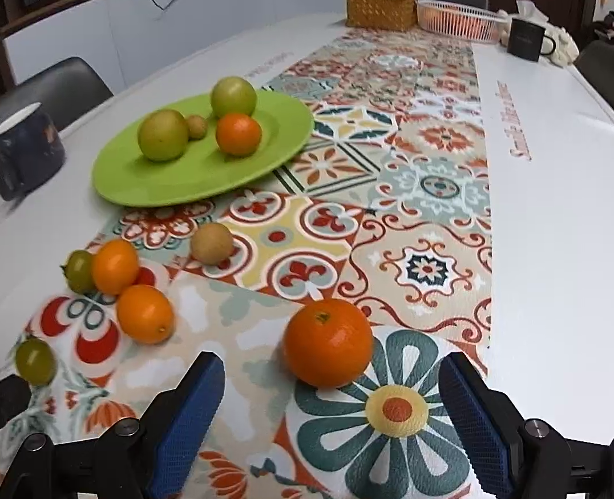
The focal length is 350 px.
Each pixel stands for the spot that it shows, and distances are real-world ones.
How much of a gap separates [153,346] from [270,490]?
10.1 cm

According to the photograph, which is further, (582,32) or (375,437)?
(582,32)

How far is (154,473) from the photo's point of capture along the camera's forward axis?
6.1 cm

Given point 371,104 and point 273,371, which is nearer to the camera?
point 273,371

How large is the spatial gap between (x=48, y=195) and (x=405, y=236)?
368 mm

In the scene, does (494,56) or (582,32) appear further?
(582,32)

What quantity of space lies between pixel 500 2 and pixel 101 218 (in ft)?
7.970

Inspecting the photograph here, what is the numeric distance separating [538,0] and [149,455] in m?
2.567

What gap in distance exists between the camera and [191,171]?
29.4 cm

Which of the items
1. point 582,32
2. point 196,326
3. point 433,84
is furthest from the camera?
point 582,32

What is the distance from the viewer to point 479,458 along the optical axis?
0.074 meters

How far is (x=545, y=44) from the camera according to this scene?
23.39 inches

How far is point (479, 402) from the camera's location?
81 millimetres

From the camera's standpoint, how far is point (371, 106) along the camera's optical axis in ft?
1.245

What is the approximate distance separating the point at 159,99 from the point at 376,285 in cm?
45.1

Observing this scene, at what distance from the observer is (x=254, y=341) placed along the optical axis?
0.593 ft

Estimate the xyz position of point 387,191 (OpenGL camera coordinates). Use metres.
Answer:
(0.062, 0.045, -0.264)

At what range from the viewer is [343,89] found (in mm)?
423

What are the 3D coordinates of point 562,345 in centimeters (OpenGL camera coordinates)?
(14.8, -5.5, -15.9)

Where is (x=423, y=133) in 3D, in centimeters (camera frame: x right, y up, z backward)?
(11.6, 11.8, -32.9)

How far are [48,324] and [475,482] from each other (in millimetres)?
271

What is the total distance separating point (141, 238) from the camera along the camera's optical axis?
24.5cm

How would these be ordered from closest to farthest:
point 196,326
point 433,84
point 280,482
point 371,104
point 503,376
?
1. point 280,482
2. point 503,376
3. point 196,326
4. point 371,104
5. point 433,84
